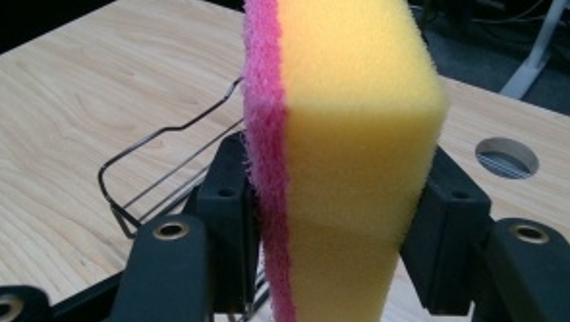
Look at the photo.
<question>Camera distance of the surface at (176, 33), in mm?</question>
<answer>I'd estimate 528 millimetres.</answer>
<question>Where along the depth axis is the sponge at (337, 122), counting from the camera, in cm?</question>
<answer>Looks like 5.3 centimetres.</answer>
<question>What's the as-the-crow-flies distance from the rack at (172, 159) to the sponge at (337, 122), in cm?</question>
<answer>Around 33.2 centimetres, point to point.</answer>
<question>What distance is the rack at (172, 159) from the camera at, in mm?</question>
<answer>Depth: 368 millimetres.</answer>
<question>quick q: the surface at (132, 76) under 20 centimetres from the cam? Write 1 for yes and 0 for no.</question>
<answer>0</answer>
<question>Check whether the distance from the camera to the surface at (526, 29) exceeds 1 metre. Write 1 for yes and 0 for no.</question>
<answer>1</answer>
